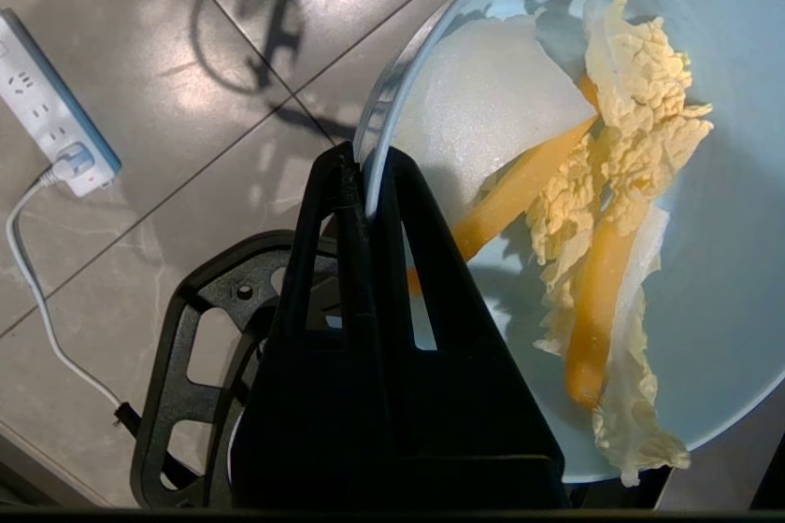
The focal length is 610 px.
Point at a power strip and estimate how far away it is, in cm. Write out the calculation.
Pixel: (0, 45)
Opposite edges: (19, 120), (66, 86)
Span in the image = √((66 - 19)² + (120 - 86)²) = 58 px
True span ≈ 6.4 cm
Depth = focal length · true span / span in the image = 610 · 6.4 / 58 = 67.3 cm
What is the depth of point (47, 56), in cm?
69.1
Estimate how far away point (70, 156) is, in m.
0.69
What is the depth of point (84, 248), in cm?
77.8
